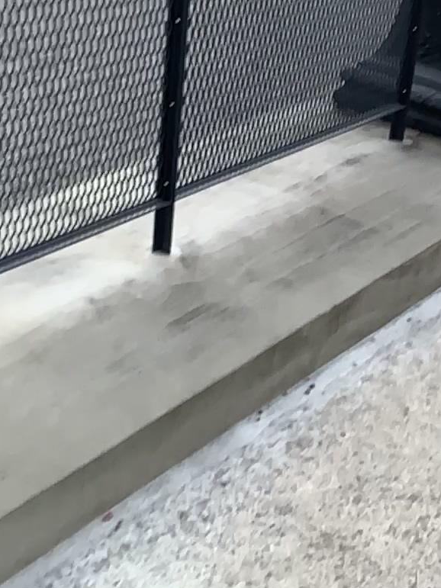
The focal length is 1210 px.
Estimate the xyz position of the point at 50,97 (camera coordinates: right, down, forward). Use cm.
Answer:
(-34, -39, 239)

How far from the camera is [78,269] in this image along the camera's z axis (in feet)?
8.89

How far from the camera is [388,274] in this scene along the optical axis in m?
2.92

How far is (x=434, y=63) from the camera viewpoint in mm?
3557

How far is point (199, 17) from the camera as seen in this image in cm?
267

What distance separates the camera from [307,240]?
2.97 meters

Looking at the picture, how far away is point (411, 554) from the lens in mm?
2204

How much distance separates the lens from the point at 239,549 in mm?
2183

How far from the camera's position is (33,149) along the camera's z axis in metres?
2.40

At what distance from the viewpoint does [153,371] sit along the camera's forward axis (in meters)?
2.41

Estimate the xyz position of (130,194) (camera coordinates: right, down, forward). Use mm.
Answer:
(-201, -224, 2730)
